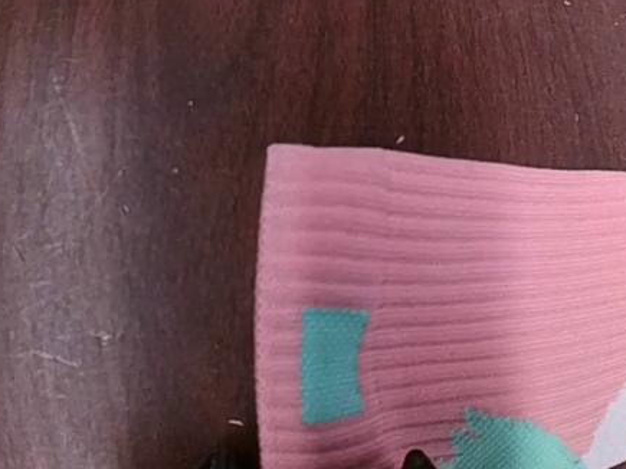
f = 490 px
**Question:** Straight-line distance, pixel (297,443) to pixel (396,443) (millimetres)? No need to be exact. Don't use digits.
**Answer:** twenty-two millimetres

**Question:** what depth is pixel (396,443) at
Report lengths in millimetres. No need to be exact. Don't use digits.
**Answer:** ninety-eight millimetres

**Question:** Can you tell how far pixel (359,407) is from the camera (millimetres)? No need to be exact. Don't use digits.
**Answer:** ninety-six millimetres

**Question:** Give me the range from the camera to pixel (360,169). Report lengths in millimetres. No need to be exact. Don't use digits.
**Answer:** one hundred five millimetres

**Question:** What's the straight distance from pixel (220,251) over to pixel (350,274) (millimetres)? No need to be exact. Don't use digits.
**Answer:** twenty-eight millimetres

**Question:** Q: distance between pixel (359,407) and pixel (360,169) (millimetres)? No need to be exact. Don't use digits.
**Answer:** fifty-one millimetres

